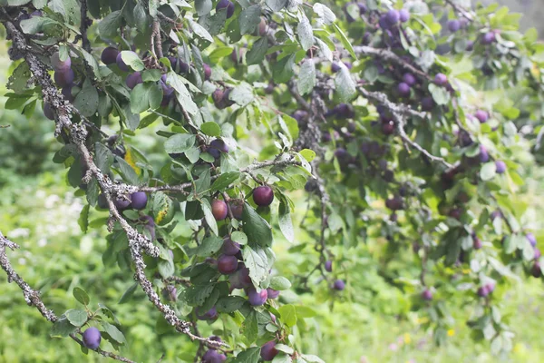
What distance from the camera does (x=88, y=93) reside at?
2.63 ft

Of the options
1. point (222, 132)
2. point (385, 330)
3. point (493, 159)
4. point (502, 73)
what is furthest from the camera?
point (385, 330)

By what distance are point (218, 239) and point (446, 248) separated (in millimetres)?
927

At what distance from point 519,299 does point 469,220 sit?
2.33 meters

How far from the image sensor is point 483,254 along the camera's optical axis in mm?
1452

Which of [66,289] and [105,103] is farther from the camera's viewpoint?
[66,289]

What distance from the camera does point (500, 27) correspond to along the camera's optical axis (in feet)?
4.98

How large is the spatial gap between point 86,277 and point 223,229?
2106mm

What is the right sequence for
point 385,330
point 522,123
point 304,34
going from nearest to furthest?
point 304,34
point 522,123
point 385,330

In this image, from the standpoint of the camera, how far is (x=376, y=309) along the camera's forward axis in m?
3.11

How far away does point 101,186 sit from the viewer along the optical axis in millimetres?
714

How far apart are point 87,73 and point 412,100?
2.94 feet

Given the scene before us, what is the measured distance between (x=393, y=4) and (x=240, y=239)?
3.05 feet

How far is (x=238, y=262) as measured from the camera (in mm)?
753

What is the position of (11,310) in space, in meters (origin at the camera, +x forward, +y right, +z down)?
(2.34, -1.22, 0.61)

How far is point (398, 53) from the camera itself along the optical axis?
1.34 m

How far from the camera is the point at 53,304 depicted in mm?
2490

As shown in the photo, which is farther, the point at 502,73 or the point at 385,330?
the point at 385,330

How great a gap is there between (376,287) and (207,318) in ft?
8.21

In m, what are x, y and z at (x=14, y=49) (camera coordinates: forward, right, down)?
(0.81, -0.42, -0.22)

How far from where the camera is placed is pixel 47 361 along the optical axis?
2.08m

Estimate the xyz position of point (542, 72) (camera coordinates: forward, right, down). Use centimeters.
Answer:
(162, 88, -35)
